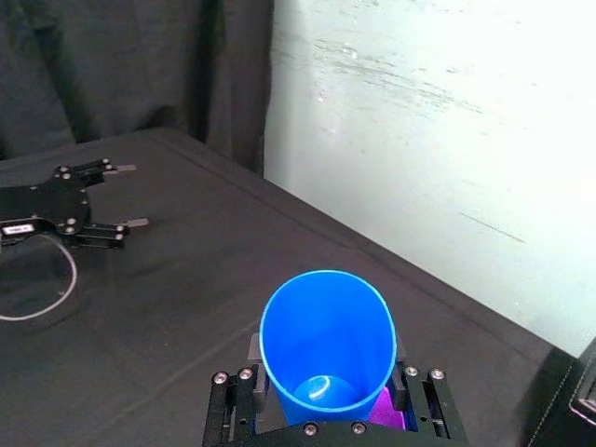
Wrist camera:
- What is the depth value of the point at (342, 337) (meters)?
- about 0.188 meters
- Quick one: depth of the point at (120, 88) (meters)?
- about 0.746 meters
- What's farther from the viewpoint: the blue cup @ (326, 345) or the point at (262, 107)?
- the point at (262, 107)
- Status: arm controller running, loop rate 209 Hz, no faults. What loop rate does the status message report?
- The reported loop rate is 209 Hz.
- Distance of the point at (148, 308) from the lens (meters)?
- about 0.409 meters
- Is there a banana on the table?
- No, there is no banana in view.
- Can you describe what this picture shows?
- A black gripper holds a blue cup over a table covered in dark cloth, with a bit of purple behind the cup, another robot gripper on the left and a scuffed white wall on the right.
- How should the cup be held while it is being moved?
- Upright, with a gentle grip.
